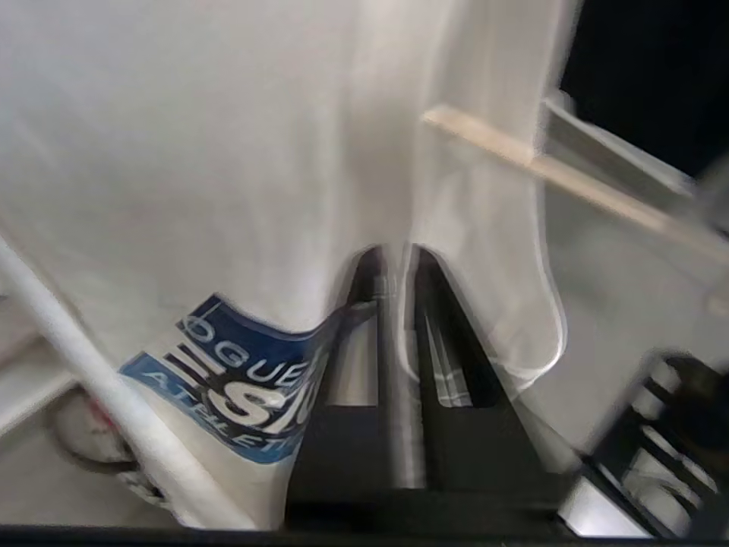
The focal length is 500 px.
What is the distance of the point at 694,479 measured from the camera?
543mm

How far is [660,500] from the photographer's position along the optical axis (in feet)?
1.754

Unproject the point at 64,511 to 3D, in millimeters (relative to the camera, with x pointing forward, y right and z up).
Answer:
(840, -524, -416)

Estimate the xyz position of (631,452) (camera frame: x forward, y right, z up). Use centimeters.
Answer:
(55.4, 29.8, -20.0)

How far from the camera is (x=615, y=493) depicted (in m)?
0.518

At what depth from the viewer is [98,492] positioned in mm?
860

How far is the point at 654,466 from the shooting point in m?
0.552

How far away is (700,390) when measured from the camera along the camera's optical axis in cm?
54.6

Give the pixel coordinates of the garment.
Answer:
(169,152)

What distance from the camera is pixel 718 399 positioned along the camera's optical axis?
0.520 metres

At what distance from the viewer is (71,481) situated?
864mm
